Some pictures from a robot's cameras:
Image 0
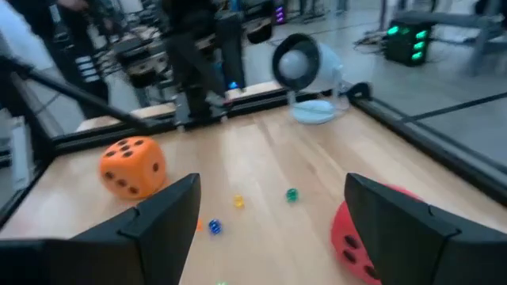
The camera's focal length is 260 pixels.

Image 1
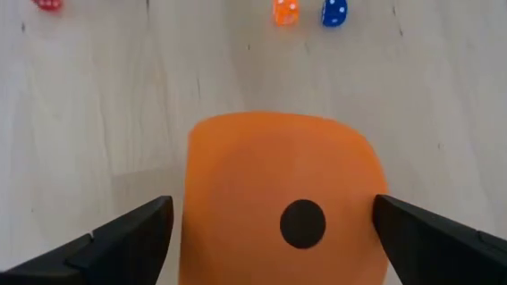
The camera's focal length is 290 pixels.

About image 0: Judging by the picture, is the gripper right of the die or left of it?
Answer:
Right
